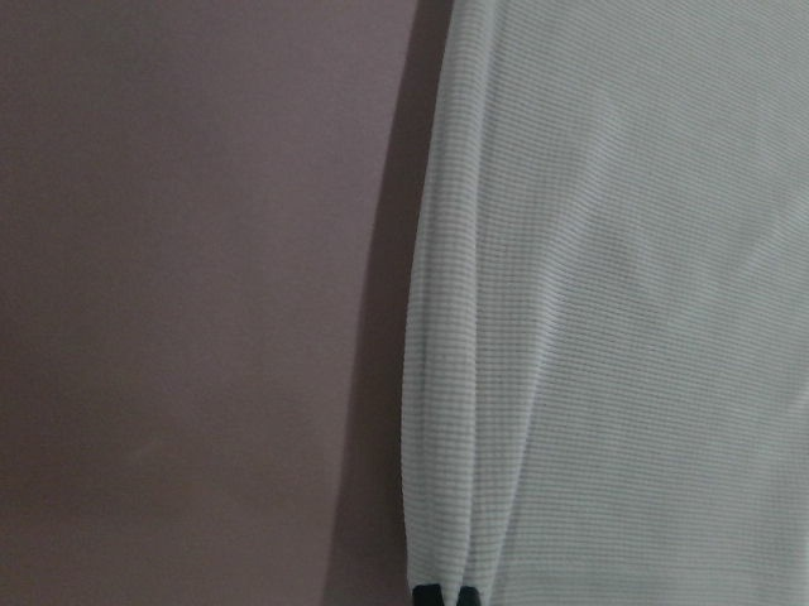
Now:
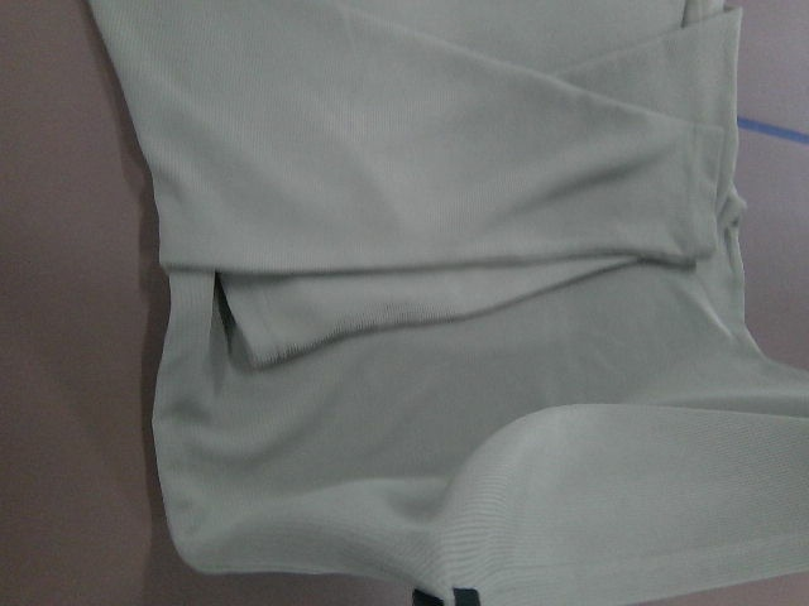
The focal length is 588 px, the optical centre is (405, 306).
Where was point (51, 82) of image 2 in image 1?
out of view
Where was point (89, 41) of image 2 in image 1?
out of view
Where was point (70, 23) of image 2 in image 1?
out of view
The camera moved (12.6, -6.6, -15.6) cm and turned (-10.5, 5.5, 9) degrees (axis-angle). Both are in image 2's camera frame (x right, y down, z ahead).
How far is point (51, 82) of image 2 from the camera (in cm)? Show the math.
Same point in image 1: out of view, so can't triangulate
Depth by eye ~ 30.2 cm
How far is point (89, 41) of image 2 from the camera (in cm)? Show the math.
Same point in image 1: out of view, so can't triangulate
Depth by eye ~ 30.8 cm
